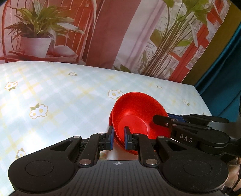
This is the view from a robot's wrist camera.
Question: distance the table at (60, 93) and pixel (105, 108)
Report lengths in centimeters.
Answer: Roughly 11.6 cm

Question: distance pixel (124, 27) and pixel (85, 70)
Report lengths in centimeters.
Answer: Roughly 19.2 cm

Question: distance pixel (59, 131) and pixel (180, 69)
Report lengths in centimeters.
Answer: Roughly 53.7 cm

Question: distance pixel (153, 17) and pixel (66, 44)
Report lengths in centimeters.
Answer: Roughly 31.1 cm

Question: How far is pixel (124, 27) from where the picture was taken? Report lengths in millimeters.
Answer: Roughly 315 mm

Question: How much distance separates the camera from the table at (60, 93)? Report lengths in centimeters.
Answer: Roughly 24.3 cm

